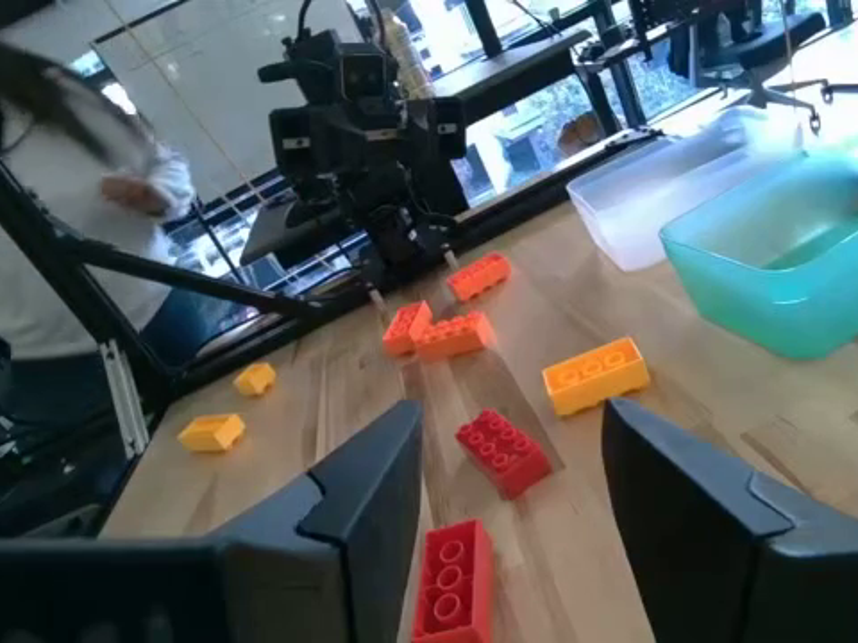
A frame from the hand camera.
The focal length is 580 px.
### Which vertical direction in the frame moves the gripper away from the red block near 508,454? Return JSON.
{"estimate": "up"}

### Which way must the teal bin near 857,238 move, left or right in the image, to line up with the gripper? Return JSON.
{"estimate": "left"}

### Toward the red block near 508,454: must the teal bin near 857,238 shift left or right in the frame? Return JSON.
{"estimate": "left"}

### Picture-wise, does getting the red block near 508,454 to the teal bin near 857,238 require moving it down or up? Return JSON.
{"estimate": "up"}

